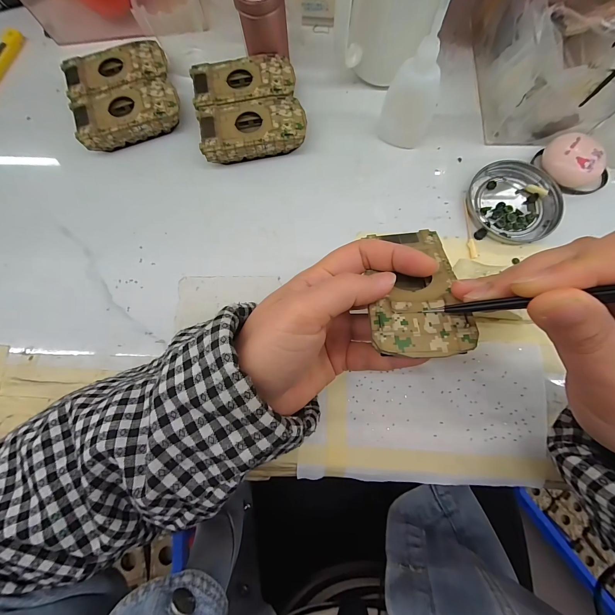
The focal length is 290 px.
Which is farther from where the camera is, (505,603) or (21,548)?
(505,603)

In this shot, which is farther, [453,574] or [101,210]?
[101,210]

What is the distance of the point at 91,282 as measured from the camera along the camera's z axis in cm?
25.7

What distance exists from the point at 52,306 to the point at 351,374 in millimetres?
267

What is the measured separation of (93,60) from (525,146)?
43.1cm

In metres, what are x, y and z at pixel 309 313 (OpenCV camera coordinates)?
(0.001, 0.003, 0.136)

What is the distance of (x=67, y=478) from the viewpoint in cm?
16.1

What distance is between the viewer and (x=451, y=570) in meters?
0.242

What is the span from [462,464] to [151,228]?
331mm

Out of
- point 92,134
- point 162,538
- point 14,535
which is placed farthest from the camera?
point 162,538

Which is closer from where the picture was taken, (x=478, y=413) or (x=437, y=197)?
(x=478, y=413)

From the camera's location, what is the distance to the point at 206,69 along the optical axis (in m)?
0.275

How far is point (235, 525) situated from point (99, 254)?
0.287 metres

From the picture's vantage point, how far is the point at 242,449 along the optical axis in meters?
0.134

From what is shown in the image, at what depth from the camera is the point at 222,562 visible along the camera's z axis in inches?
8.82

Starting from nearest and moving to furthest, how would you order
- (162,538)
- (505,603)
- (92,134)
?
(505,603) → (92,134) → (162,538)

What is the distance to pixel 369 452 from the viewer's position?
8.64 inches

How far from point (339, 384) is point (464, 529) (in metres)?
0.294

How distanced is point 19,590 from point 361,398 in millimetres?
238

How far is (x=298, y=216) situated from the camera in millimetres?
269

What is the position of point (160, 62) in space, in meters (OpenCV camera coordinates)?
(-0.147, -0.244, 0.284)

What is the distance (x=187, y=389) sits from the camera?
135 mm

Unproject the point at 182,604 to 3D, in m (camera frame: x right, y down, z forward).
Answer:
(-0.077, 0.183, 0.175)
